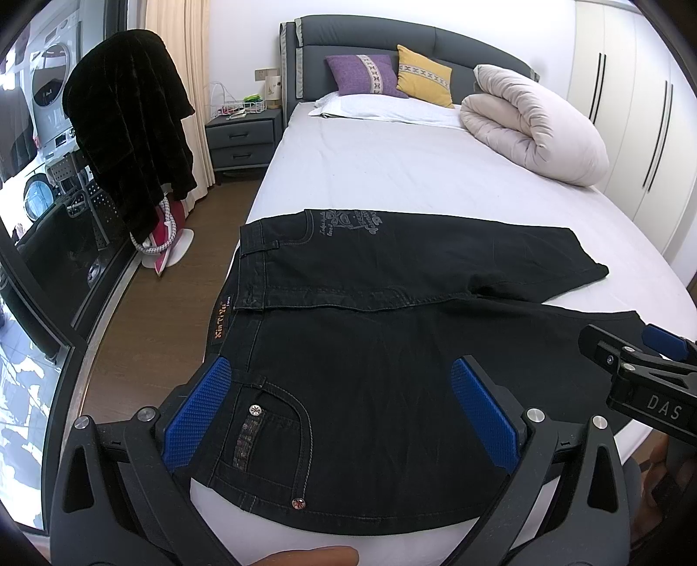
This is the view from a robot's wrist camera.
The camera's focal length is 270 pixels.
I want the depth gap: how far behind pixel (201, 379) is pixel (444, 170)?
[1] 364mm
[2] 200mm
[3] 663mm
3
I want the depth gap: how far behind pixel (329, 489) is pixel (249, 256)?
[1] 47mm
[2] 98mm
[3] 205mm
3
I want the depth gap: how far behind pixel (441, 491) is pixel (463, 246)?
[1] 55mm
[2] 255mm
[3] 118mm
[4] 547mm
2
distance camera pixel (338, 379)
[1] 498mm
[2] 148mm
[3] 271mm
3
